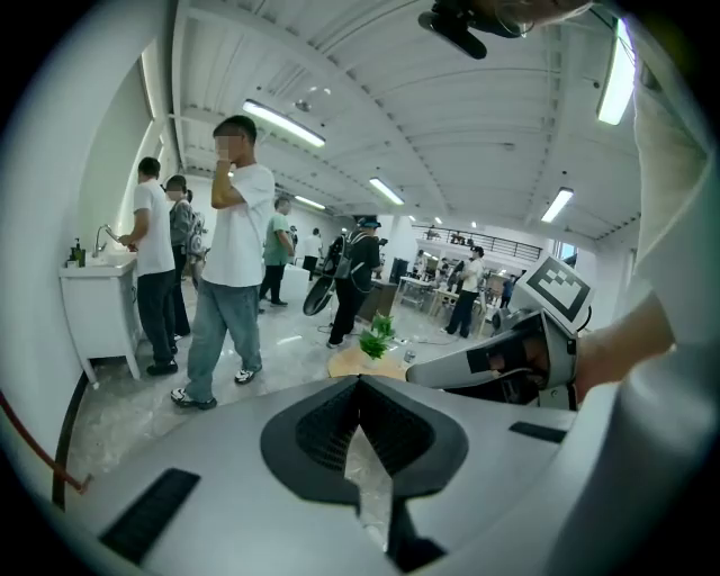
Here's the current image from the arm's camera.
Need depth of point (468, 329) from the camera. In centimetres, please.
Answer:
312 centimetres
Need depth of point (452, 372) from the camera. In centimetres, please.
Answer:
12 centimetres
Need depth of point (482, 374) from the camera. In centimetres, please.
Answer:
11 centimetres
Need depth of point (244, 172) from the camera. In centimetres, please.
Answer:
64 centimetres
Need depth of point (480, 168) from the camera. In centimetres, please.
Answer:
202 centimetres
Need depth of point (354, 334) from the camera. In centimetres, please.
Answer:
241 centimetres
